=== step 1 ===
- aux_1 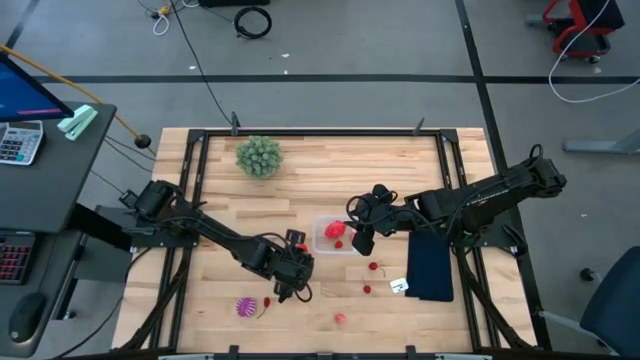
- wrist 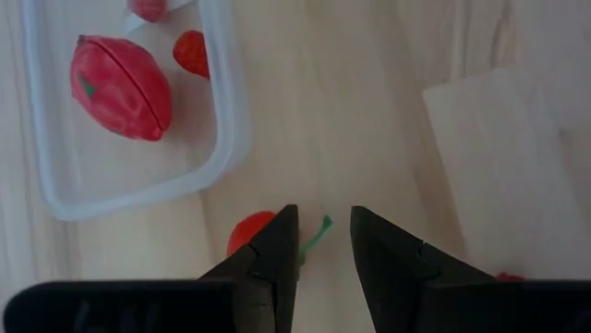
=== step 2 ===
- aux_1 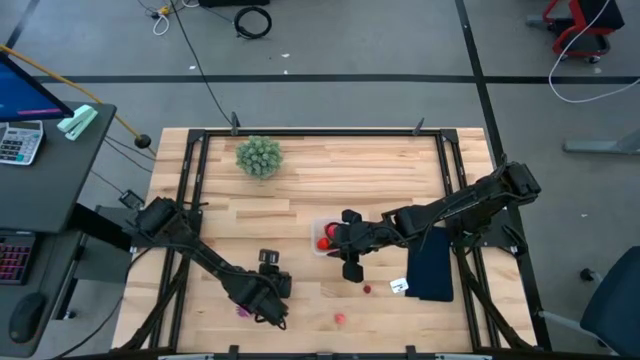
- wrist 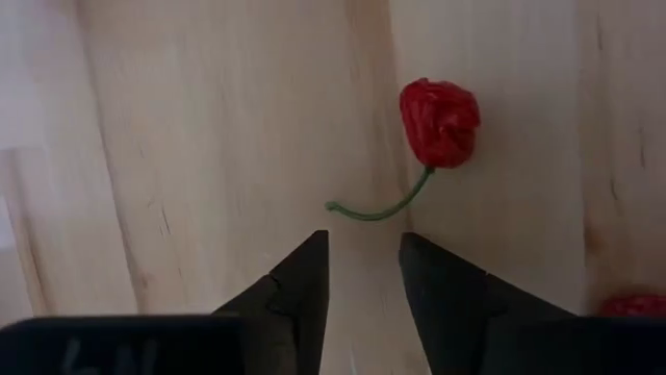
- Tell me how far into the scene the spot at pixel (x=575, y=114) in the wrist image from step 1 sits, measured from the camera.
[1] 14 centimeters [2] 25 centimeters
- 1
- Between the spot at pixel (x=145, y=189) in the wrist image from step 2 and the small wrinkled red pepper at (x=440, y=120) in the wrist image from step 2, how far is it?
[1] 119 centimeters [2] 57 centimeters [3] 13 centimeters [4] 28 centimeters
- 3
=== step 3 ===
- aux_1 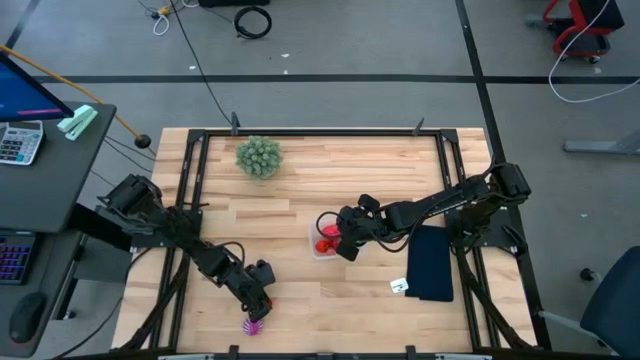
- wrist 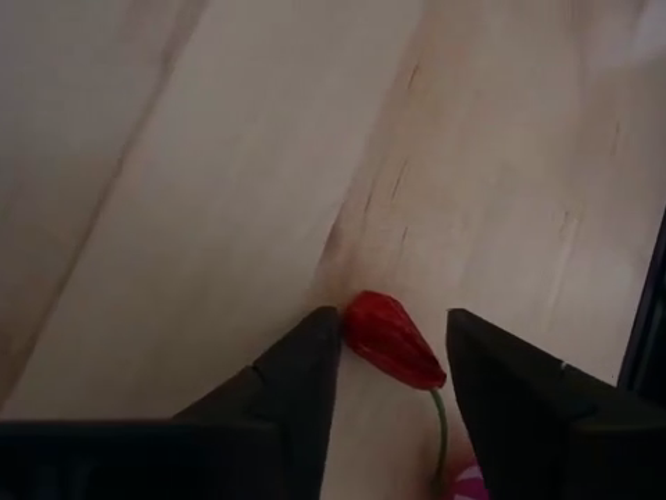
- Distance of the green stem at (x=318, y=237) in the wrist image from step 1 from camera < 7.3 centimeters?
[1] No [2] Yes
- 1
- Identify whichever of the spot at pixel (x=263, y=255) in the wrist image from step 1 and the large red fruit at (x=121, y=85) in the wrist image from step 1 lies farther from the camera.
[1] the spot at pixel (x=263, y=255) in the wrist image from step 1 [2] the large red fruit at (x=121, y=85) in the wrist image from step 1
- 2
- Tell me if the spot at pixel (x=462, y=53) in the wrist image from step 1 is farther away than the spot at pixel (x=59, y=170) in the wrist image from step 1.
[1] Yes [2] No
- 2
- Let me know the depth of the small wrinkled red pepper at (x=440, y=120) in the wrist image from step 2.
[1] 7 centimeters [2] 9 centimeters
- 2
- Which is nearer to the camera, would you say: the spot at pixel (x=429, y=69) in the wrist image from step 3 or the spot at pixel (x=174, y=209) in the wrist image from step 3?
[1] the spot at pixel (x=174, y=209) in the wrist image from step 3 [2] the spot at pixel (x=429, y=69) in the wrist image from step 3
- 1
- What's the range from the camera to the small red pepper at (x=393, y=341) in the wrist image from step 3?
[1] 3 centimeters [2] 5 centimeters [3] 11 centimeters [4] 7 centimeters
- 3
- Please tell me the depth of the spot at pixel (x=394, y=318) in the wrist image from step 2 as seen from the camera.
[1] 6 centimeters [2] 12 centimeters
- 2
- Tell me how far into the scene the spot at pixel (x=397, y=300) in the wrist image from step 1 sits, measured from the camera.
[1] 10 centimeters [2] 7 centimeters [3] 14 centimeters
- 2
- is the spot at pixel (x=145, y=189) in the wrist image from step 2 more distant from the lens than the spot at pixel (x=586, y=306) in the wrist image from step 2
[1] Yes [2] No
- 1
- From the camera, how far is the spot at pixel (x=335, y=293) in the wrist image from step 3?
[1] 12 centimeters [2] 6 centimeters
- 1
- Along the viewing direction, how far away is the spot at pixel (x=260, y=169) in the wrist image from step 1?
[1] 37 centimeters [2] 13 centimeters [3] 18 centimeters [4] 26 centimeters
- 3
